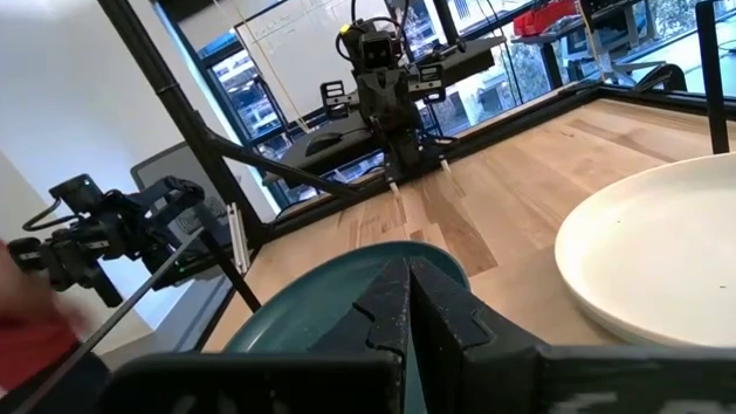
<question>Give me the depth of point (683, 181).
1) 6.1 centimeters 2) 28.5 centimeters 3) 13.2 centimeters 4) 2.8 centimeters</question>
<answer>2)</answer>
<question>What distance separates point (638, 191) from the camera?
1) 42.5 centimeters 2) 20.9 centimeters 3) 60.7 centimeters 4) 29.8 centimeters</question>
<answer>4)</answer>
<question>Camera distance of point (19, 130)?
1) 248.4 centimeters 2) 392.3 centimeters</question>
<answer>1)</answer>
